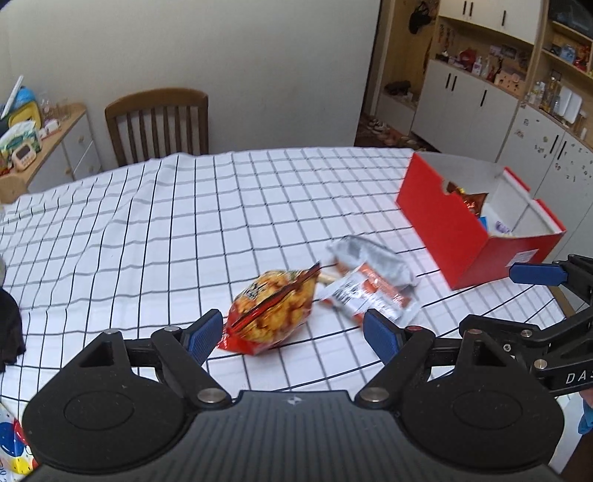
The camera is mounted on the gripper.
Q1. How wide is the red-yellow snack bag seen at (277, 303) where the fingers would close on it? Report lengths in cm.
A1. 5.7 centimeters

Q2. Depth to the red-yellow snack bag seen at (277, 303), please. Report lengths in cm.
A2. 23.6 centimeters

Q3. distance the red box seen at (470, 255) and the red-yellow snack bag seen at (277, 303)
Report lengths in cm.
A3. 26.0 centimeters

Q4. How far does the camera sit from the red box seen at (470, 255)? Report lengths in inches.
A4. 12.2 inches

